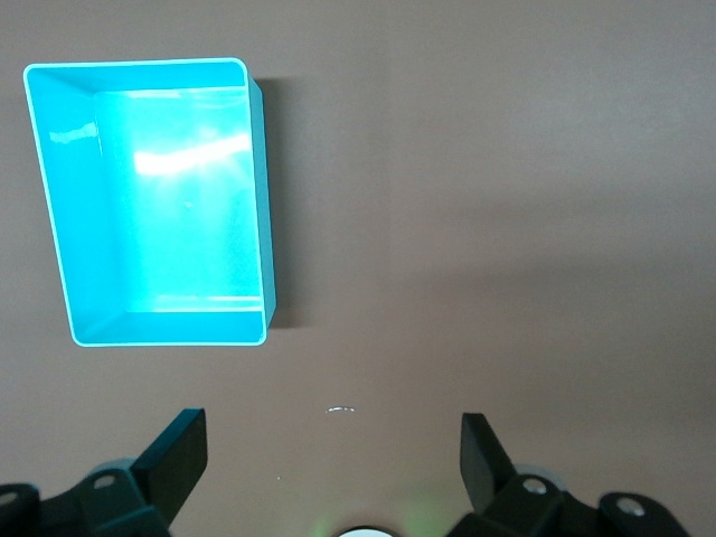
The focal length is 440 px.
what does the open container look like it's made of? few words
Shiny plastic, by the look of it
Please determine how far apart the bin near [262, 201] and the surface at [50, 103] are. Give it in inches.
10.2 inches
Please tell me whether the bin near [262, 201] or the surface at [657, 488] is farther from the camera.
the surface at [657, 488]
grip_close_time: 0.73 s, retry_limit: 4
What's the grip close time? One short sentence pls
The grip close time is 0.73 s.
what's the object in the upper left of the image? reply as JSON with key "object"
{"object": "blue rectangular bin"}
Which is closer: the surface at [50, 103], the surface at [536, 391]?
the surface at [50, 103]
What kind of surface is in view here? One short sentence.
It's a plain, smooth grey-brown surface with a slight sheen.
